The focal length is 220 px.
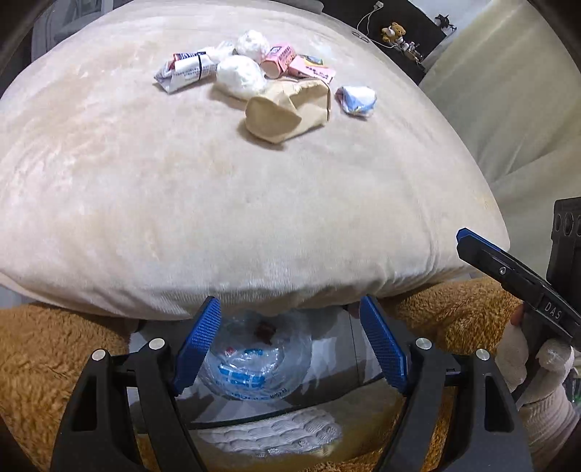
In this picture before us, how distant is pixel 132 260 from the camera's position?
12.9 centimetres

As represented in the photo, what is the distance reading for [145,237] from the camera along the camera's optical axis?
13.5 cm

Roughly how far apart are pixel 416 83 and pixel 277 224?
2272 mm

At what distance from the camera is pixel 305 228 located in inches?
7.61

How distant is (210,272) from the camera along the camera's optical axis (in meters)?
0.156

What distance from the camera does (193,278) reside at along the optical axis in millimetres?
151

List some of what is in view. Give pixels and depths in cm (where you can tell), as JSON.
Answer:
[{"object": "brown fluffy rug", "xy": [54, 356]}, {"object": "clear plastic bag", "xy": [254, 363]}, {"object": "printed wrapper", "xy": [183, 71], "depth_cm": 15.9}, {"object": "blue-white packet", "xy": [356, 99], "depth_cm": 24.0}, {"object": "brown paper bag", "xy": [288, 108], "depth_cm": 17.4}]

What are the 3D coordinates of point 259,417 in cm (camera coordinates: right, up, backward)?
(-9.1, -49.2, -48.5)

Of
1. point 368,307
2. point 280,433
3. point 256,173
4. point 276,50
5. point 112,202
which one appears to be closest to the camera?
point 368,307

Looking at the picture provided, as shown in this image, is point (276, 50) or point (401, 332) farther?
point (276, 50)

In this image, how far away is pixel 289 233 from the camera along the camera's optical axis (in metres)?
0.186

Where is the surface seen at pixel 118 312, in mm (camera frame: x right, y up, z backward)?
(-156, -63, -150)

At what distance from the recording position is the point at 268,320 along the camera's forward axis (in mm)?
579

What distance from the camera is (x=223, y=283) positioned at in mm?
161

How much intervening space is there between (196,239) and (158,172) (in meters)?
0.065

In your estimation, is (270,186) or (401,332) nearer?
(401,332)

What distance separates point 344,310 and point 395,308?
0.285m

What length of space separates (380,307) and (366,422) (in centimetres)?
41.1
